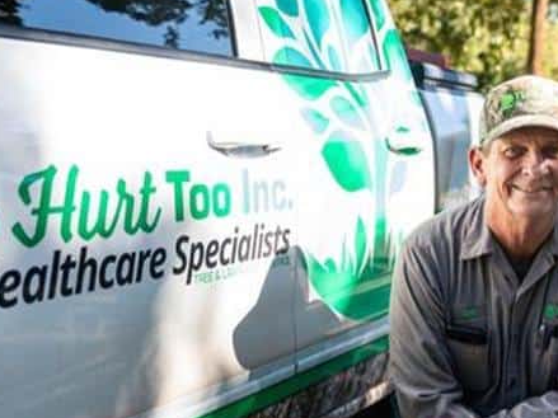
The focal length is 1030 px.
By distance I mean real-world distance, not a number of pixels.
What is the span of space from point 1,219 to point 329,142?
1318 millimetres

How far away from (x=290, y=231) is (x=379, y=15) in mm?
1347

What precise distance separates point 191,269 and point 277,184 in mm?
437

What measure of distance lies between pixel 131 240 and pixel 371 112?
1.41 m

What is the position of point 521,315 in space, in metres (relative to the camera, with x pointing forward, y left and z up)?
(2.34, -0.54, -0.24)

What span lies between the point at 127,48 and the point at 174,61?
0.17 meters

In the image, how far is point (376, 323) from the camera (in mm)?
3290

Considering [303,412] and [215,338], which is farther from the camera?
[303,412]

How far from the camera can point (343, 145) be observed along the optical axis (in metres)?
2.92

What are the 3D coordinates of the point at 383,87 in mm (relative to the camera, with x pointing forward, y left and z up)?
(3438, -344, 404)

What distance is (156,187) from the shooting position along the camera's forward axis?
206cm

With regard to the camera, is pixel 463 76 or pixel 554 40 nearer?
pixel 463 76

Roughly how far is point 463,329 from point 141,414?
30.0 inches

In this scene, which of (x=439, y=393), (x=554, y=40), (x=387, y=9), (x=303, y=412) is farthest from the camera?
(x=554, y=40)

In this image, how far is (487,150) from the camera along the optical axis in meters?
2.37

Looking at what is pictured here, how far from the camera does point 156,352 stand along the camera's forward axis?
2108 mm

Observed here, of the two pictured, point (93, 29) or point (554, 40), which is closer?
point (93, 29)

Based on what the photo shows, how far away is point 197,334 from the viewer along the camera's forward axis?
7.42 ft

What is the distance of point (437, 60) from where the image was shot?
19.3ft

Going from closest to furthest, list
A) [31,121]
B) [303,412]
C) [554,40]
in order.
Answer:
[31,121]
[303,412]
[554,40]

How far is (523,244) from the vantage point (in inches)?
92.0

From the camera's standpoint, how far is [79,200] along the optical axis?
1844 mm

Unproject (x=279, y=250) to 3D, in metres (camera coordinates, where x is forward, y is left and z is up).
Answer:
(2.57, 0.00, -0.10)
